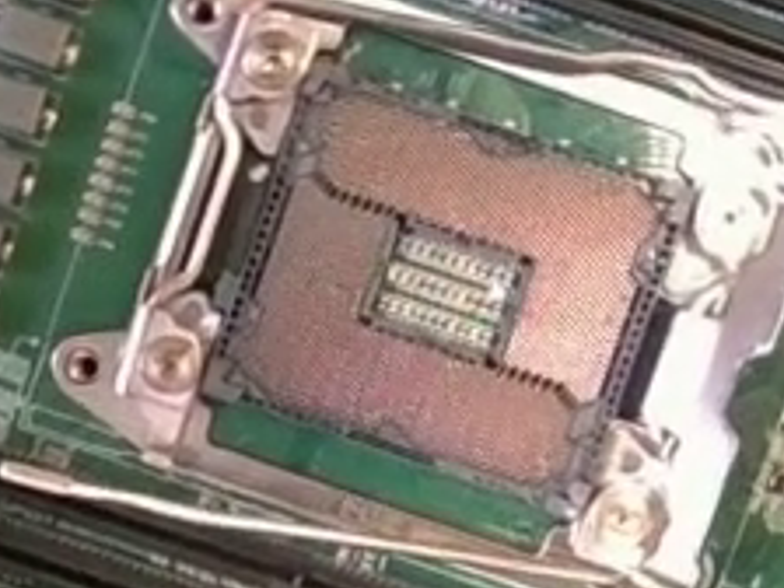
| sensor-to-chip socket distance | 20 cm |
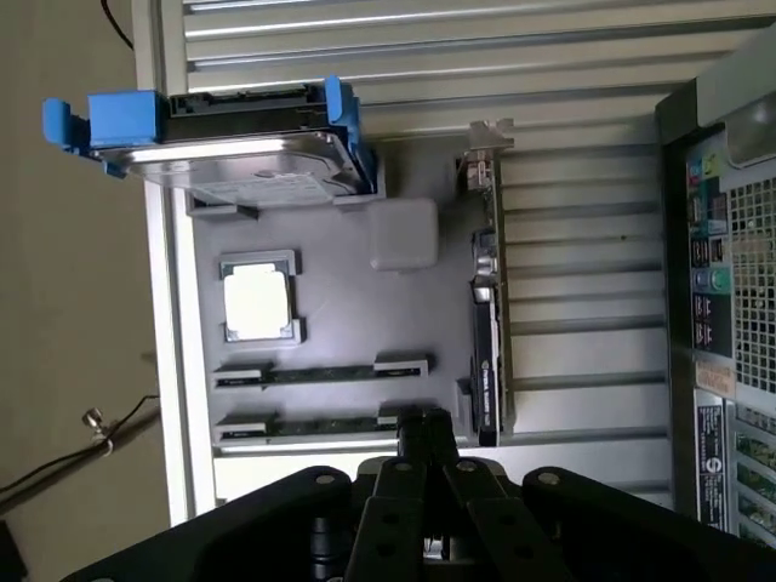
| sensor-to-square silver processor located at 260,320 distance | 32 cm |
